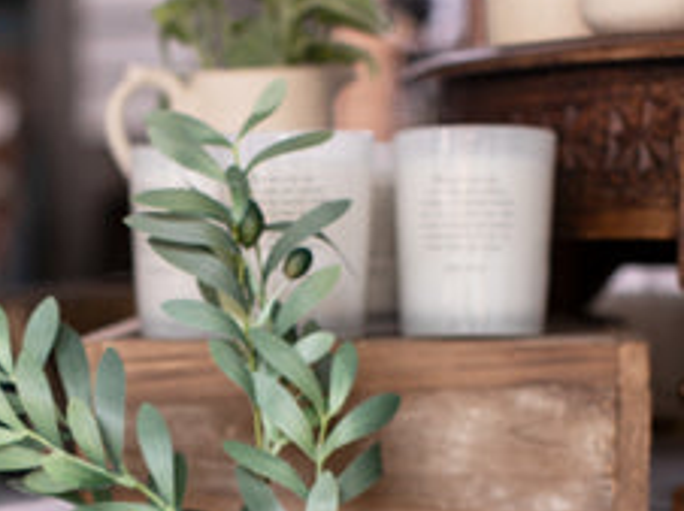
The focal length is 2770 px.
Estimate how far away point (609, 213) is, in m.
1.453
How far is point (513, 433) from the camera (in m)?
1.382
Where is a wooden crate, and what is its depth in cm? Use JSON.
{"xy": [455, 433], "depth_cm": 138.8}
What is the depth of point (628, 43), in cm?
141.6
